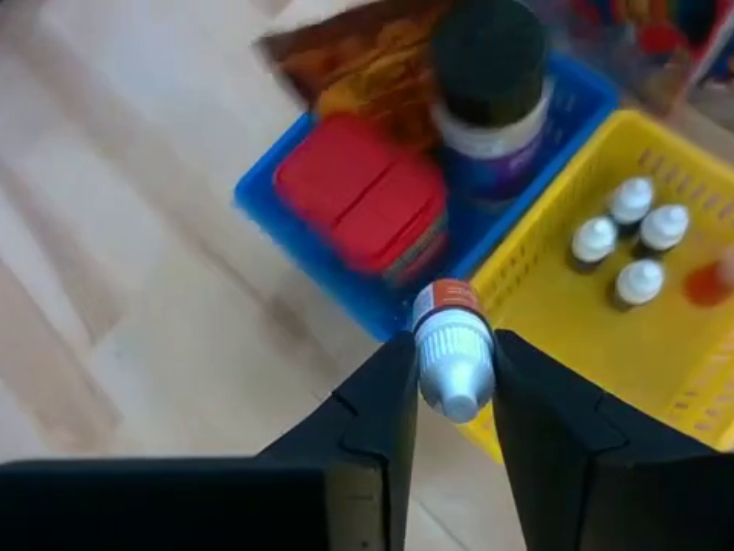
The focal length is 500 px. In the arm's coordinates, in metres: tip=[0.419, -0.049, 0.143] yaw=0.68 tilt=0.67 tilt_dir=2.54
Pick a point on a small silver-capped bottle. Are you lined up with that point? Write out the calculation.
Small silver-capped bottle: pixel (451, 355)
Where the gripper would land, going straight down: (464, 357)
Error right in the image ≈ 0.000 m
Error up in the image ≈ -0.001 m
Image right, in the arm's axes = (cos(yaw), sin(yaw)) = (cos(0.68), sin(0.68)) = (0.778, 0.629)
Image up, in the arm's axes = (-sin(yaw), cos(yaw)) = (-0.629, 0.778)
Move = error right · image right + error up · image up = 0.000 · (0.778, 0.629) + (-0.001) · (-0.629, 0.778) = (0.001, -0.001) m
Target = tip + move = (0.419, -0.049) + (0.001, -0.001) = (0.420, -0.050) m
Distance to move = √(0.001² + (-0.001)²) = 0.001 m
Lined up (within 0.02 m)? 0.001 < 0.02, so yes
